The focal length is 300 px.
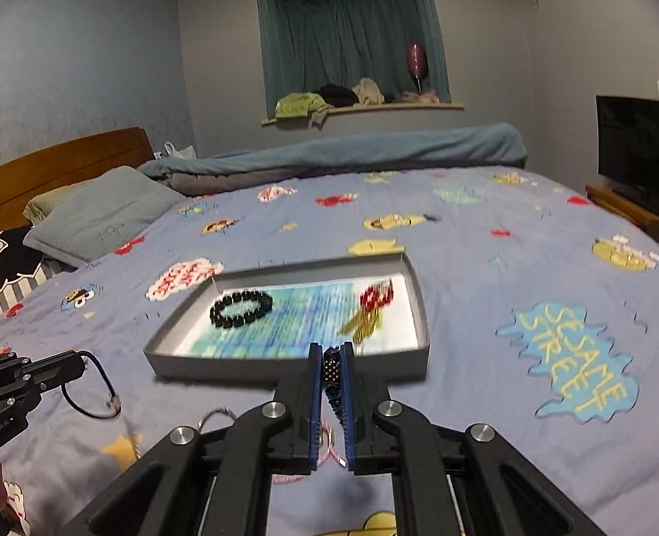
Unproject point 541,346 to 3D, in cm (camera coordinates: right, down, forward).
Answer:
(20.6, 7.4, 22.5)

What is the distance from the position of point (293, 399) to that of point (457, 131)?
131.2 cm

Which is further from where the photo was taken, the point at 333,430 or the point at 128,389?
the point at 128,389

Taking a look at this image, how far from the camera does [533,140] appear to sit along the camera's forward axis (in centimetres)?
188.2

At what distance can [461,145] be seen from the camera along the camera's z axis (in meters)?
1.047

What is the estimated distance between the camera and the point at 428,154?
108.8cm

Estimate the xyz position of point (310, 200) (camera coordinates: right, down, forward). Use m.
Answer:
(-0.058, -0.205, 0.880)

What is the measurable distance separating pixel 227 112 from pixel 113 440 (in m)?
2.561

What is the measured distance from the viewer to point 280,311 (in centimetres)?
37.4

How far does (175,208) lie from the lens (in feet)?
3.616

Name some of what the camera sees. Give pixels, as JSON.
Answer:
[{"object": "dark blue beaded bracelet", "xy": [331, 367]}, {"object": "cord", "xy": [87, 398]}]

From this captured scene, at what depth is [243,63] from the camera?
1946 mm

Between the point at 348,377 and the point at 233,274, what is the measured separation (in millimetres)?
375

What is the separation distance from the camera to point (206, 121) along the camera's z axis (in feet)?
7.246

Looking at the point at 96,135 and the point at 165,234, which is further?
the point at 96,135

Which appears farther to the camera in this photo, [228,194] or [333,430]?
[228,194]

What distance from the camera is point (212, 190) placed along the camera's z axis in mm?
1245

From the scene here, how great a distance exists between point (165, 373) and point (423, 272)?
35.2 centimetres
